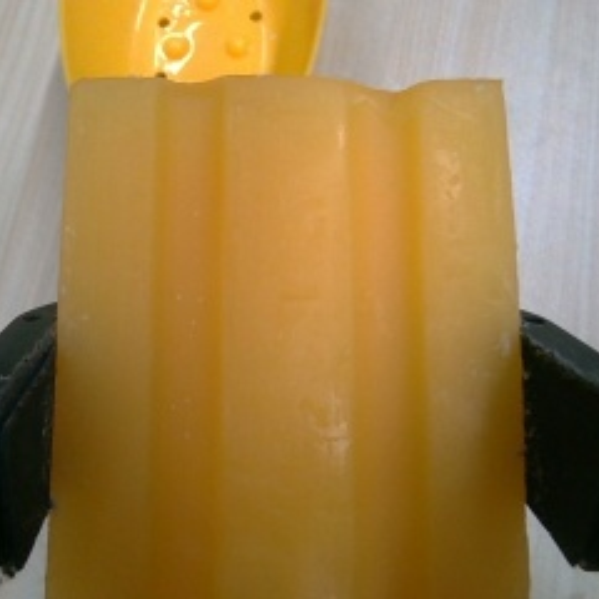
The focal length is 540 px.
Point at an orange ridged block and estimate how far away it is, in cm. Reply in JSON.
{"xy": [288, 462], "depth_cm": 7.5}
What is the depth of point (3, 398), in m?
0.067
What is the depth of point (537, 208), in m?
0.190
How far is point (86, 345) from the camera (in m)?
0.078
